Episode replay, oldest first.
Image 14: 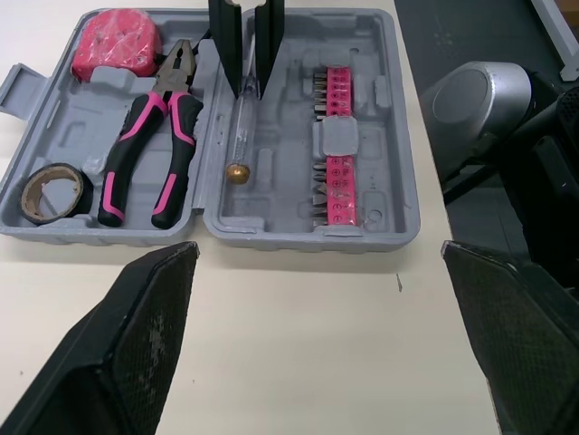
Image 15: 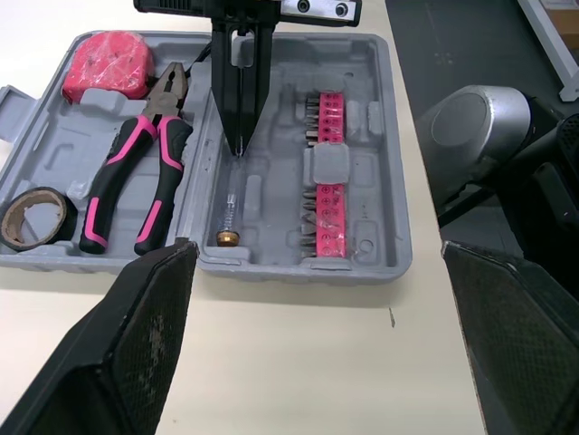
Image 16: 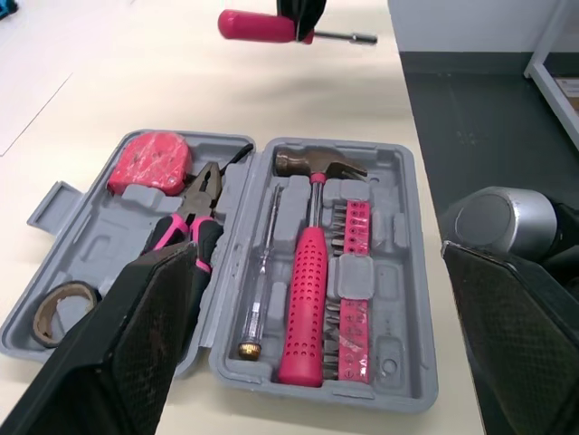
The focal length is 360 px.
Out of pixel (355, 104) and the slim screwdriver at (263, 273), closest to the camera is the slim screwdriver at (263, 273).
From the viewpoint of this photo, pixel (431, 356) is 18.4 cm away.
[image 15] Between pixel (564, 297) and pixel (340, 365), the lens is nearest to pixel (564, 297).
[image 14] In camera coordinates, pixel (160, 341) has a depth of 7.2 cm.
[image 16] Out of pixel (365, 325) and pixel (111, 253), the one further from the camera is pixel (111, 253).
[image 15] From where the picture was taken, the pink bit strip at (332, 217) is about 19.9 cm away.
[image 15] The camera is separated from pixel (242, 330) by 19.0 cm.
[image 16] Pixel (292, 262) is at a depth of 24.0 cm.
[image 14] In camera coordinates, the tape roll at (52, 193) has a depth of 21.7 cm.
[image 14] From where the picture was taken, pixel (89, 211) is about 21.7 cm away.
